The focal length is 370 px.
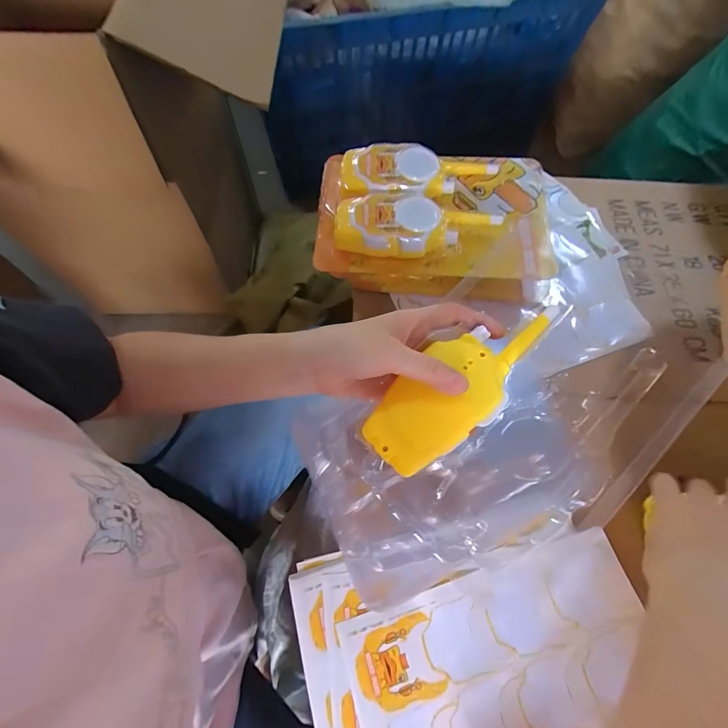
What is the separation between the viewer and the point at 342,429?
35.1cm

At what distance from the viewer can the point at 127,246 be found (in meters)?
0.65

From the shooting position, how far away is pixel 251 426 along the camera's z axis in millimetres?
428

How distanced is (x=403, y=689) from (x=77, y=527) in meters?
0.28

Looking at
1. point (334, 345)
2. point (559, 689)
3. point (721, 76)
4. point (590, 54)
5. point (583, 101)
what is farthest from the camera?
point (583, 101)

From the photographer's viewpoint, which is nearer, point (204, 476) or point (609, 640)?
point (609, 640)

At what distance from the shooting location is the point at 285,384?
0.937ft

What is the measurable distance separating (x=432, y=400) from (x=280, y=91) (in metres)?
0.91

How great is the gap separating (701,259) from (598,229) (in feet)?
0.46

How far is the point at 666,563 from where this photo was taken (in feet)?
0.93

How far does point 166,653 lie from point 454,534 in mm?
239

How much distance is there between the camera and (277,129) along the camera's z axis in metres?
0.97

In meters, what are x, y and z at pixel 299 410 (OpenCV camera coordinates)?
(-0.061, 0.044, 0.355)

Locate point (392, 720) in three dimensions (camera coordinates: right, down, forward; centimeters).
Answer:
(2.3, 28.7, 30.1)

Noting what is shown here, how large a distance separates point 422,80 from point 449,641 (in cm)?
111.9

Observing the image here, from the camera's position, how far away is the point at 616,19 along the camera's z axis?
3.190 ft

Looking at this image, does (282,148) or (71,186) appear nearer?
(71,186)

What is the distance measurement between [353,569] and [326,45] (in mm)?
944

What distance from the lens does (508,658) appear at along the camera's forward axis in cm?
31.7

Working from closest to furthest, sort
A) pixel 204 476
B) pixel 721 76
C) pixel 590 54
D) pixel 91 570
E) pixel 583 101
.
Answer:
pixel 91 570
pixel 204 476
pixel 721 76
pixel 590 54
pixel 583 101

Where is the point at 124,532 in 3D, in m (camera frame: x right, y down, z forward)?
(-0.135, 0.095, 0.211)

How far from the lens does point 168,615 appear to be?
22.5cm

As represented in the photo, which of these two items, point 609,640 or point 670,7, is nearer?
point 609,640
